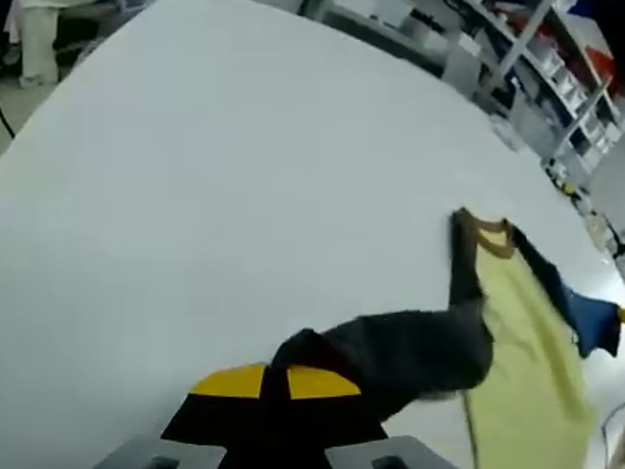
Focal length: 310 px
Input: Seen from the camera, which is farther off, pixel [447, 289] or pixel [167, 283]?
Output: pixel [447, 289]
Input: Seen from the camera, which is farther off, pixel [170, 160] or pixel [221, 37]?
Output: pixel [221, 37]
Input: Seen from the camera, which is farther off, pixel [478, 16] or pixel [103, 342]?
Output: pixel [478, 16]
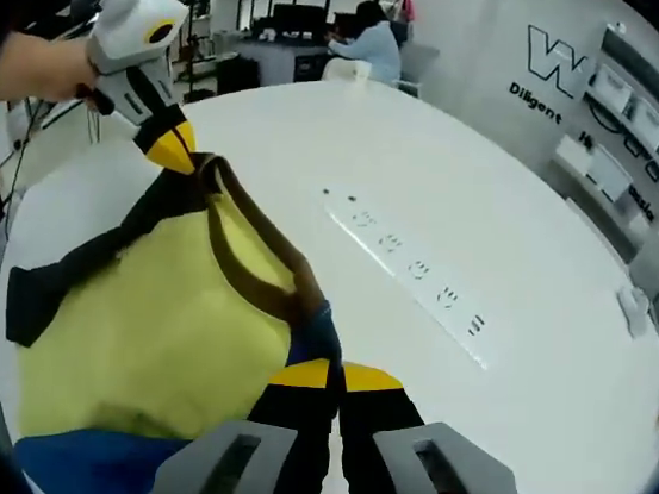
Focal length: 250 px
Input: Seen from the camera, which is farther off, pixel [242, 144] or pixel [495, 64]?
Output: pixel [495, 64]
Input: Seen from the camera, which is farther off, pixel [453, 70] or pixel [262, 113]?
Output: pixel [453, 70]
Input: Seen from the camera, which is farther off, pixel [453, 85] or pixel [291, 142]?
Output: pixel [453, 85]
